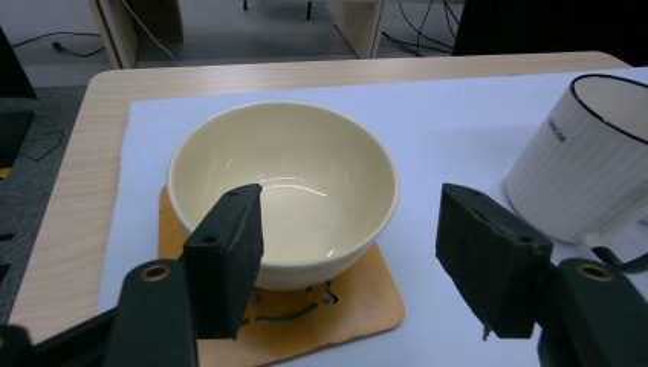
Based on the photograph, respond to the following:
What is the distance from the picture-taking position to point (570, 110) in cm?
21.0

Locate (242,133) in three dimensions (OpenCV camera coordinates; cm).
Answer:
(-5.1, -3.2, 21.4)

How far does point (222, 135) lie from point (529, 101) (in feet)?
1.205

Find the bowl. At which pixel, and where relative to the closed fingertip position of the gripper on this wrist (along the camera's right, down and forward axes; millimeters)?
(283, 176), offset (-38, -12, 123)

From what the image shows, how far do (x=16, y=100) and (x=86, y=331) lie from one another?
5.688 ft

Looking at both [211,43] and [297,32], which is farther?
[297,32]

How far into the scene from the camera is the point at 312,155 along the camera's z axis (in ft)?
0.759

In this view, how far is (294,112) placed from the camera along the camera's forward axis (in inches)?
8.60

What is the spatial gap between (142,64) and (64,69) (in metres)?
0.321

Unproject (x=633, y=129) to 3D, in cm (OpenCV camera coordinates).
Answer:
(23.1, -4.0, 24.3)

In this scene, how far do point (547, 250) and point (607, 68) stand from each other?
0.652 m

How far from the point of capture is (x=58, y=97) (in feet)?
4.398

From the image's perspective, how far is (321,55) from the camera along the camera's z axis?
184.2 cm

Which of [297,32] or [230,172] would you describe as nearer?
[230,172]

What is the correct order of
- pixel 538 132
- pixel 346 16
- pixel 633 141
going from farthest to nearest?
pixel 346 16
pixel 538 132
pixel 633 141

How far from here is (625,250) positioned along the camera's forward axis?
0.252 m

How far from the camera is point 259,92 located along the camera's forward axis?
0.379 metres

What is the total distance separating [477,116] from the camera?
0.357 m
